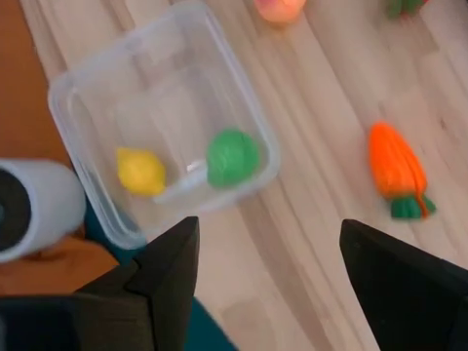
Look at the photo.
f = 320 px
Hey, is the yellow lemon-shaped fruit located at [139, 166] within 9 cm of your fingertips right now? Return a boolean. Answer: False
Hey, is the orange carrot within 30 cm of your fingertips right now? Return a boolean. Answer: True
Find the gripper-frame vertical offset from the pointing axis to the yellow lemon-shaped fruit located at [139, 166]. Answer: 3.8 cm down
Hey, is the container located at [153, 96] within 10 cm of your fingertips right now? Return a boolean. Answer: False
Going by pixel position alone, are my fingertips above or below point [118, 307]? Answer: Above
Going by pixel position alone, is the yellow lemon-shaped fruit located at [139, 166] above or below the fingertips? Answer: Above
